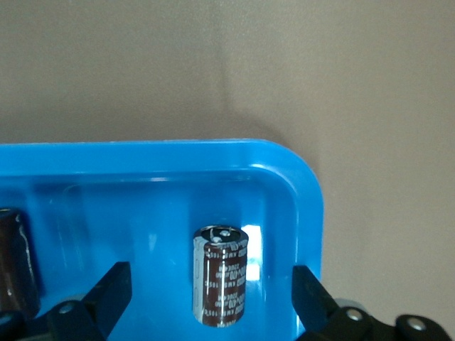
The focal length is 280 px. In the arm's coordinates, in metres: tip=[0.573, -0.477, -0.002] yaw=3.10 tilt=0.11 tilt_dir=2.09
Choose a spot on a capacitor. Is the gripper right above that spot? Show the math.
Capacitor: pixel (221, 275)
Going straight down, the gripper lands at: (212, 277)
Offset right in the image: about 0.005 m
Offset up in the image: about 0.017 m
Image right, in the arm's axes = (cos(yaw), sin(yaw)) = (cos(3.10), sin(3.10)) = (-0.999, 0.042)
Image up, in the arm's axes = (-sin(yaw), cos(yaw)) = (-0.042, -0.999)
Move = offset right * image right + offset up * image up = 0.005 * (-0.999, 0.042) + 0.017 * (-0.042, -0.999) = (-0.006, -0.017) m
Goal = tip + move = (0.573, -0.477) + (-0.006, -0.017) = (0.567, -0.494) m
Length of the move = sqrt((-0.006)^2 + (-0.017)^2) = 0.018 m
Lined up (within 0.02 m)? 0.018 < 0.02, so yes
